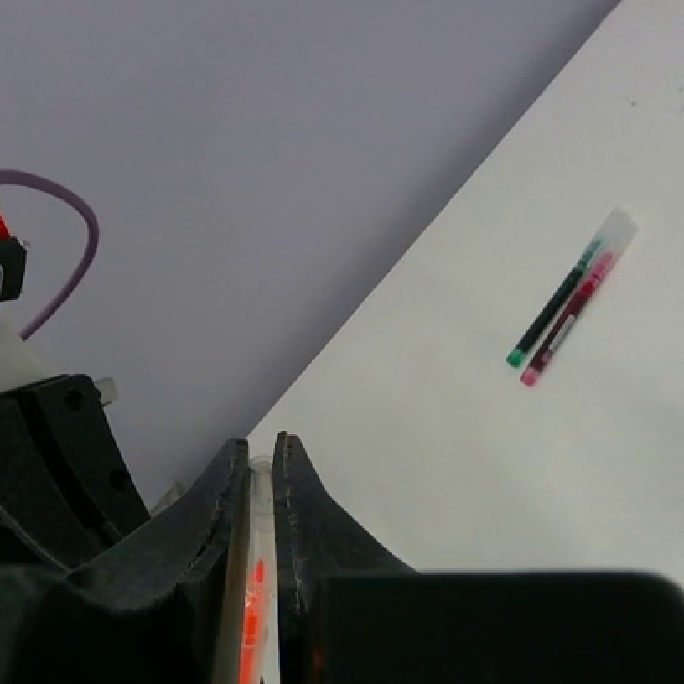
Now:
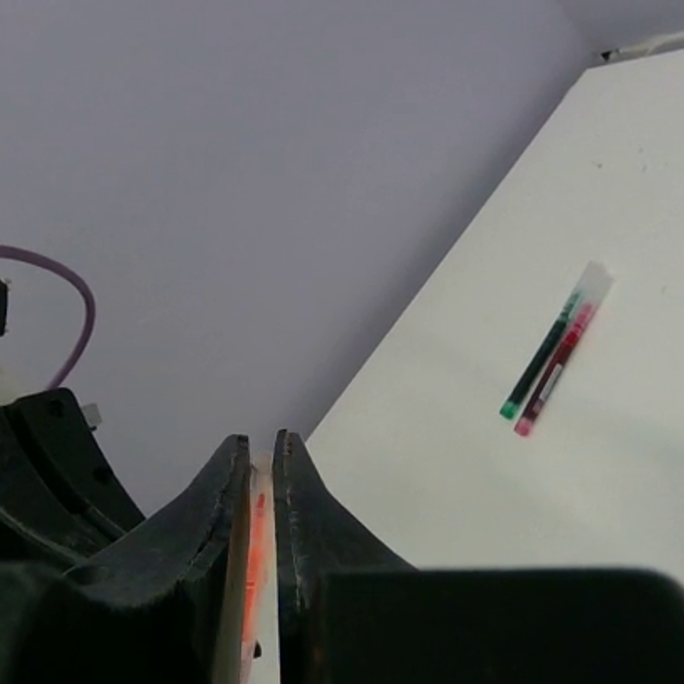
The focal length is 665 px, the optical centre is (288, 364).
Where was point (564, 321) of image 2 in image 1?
[581, 269]
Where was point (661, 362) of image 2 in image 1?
[679, 322]
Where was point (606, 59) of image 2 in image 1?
out of view
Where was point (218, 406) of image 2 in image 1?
[218, 334]
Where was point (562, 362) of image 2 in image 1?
[575, 313]
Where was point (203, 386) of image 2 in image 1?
[203, 313]
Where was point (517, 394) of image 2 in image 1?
[526, 342]
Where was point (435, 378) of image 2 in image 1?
[441, 319]
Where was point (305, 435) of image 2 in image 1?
[304, 366]
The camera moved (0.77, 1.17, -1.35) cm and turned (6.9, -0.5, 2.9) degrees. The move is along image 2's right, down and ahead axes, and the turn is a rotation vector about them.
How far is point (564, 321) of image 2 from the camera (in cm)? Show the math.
Match in image 1: (581, 269)
Lens distortion: small
Corrected for the turn = (581, 269) rotated by (-6.9, 0.5, -2.9) degrees = (582, 335)
Disparity in x = 582 - 564 = 18 px
Pixels from centre = 582 - 288 = 294 px
Depth = (focal length * move right - pixels from centre * move ahead) / disparity = (665 * 0.77 - 294 * (-1.35)) / 18 = (512.05 - (-396.9)) / 18 = 908.95 / 18 = 50.5 cm
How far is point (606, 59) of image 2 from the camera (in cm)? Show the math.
Match in image 1: out of view, so can't triangulate
Estimated depth ≈ 72.1 cm
